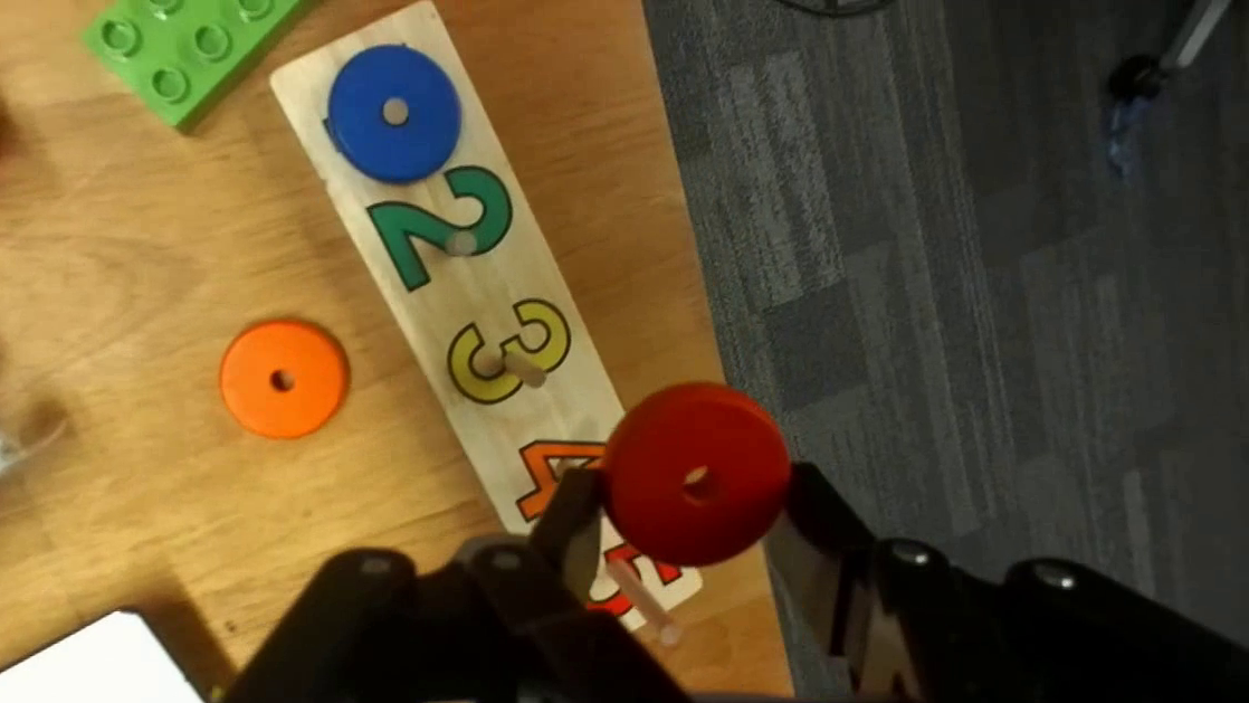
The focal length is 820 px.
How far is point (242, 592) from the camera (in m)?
0.270
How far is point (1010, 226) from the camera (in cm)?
130.7
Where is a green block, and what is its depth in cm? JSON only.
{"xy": [179, 46], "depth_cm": 22.3}
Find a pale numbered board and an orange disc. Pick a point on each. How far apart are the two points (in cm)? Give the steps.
Pale numbered board: at (482, 305), depth ~ 25.9 cm
Orange disc: at (283, 364), depth ~ 25.1 cm
Difference in the image plane ~ 6.3 cm
Depth difference = 25.9 - 25.1 = 0.8 cm
Total distance = sqrt(difference in the image plane**2 + depth difference**2) = sqrt(6.3**2 + 0.8**2) = 6.4 cm
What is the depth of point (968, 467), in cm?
136.8
